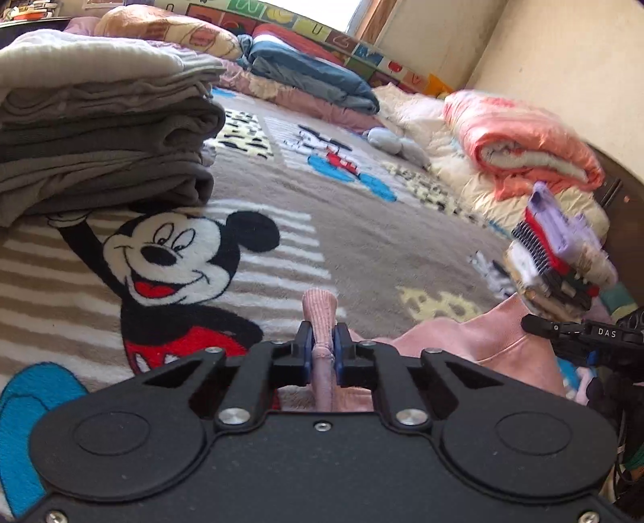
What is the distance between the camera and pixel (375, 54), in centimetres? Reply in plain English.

The distance between the camera and pixel (375, 54) comes out to 131.6 cm.

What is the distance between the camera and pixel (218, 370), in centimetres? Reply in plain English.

The distance between the camera and pixel (218, 370) comes out to 8.5 cm.

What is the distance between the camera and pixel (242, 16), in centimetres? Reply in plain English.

The distance between the camera and pixel (242, 16) comes out to 101.2 cm.

